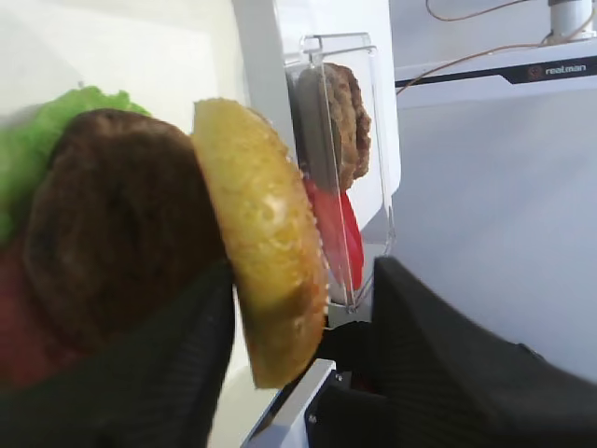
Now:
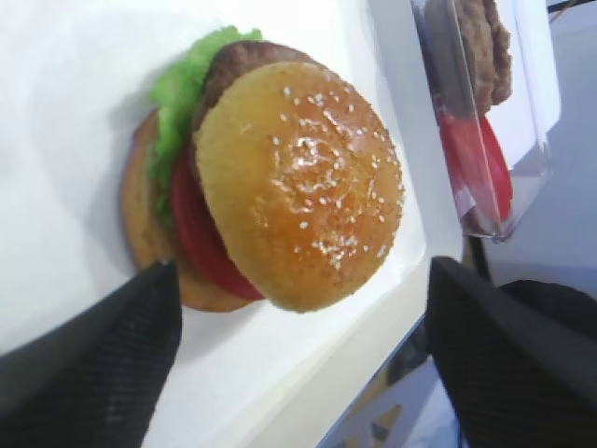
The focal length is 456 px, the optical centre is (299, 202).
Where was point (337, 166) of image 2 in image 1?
hidden
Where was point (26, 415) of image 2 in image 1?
on the gripper
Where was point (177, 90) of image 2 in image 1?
[14, 161]
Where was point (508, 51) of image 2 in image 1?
[368, 134]
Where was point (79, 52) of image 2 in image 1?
out of view
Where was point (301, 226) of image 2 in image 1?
hidden
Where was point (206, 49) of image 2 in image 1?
[59, 113]
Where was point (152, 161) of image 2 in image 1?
out of view
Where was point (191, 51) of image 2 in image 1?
[38, 114]
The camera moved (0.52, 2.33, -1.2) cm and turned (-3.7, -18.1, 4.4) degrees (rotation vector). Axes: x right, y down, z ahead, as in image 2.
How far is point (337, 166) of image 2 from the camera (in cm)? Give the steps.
In image 1: hidden, so can't triangulate
Depth by eye ≈ 14.6 cm
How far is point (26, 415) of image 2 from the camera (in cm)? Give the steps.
In image 1: it moves with the camera, so can't triangulate
Depth by eye ≈ 5.6 cm
